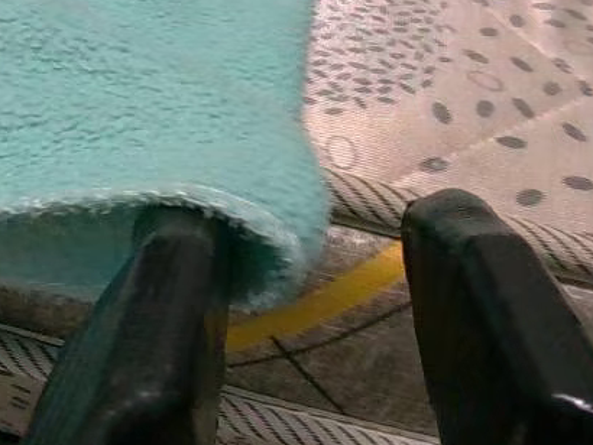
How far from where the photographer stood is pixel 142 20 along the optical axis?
0.15m

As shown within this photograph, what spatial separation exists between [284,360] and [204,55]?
0.09 meters

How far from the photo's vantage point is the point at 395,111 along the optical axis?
0.580 feet

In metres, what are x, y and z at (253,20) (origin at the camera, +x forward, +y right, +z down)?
(0.180, -0.013, -0.063)

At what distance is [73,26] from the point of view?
12.2 cm

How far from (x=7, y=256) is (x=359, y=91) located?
0.11 metres

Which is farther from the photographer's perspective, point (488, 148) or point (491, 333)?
point (488, 148)

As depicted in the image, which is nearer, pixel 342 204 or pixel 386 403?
pixel 342 204

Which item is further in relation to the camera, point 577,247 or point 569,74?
point 569,74

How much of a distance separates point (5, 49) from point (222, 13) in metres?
0.08

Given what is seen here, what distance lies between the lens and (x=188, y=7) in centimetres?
17.0

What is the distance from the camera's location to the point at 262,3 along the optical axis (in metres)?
0.19

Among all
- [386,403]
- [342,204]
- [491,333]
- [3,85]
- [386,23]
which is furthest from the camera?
[386,23]

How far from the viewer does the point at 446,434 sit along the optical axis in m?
0.09

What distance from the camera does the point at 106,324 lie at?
0.212 ft

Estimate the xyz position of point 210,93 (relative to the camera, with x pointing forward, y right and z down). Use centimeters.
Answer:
(12.6, -1.9, -2.8)

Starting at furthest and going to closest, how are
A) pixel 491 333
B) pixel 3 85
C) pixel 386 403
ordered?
pixel 386 403 → pixel 3 85 → pixel 491 333

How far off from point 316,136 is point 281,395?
0.249ft

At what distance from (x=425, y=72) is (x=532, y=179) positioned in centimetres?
4.8

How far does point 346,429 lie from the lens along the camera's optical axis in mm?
184

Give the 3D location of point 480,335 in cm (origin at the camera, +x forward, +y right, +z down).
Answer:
(6.9, 2.1, 1.3)

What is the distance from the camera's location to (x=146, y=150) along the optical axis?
99 millimetres

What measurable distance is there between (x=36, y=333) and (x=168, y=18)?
99 millimetres
